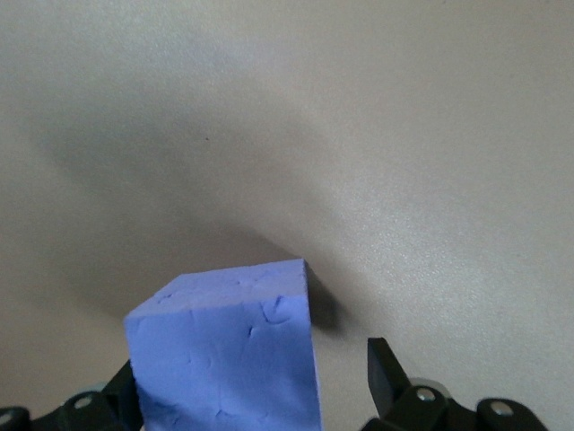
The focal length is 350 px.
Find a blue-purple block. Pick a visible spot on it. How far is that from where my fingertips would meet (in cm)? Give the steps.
Where the fingertips would meet: at (266, 343), depth ≈ 16.4 cm
Blue-purple block: at (221, 356), depth ≈ 11.1 cm
Ahead = object depth - fingertip depth = 11.1 - 16.4 = -5.3 cm
Right of the fingertips ≈ -1.1 cm
Down from the fingertips ≈ -1.5 cm
Straight-line distance = √(ahead² + right² + down²) = √((-5.3)² + (-1.1)² + (-1.5)²) = 5.6 cm
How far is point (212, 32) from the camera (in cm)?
16.0
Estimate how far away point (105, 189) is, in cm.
16.7
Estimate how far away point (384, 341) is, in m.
0.141
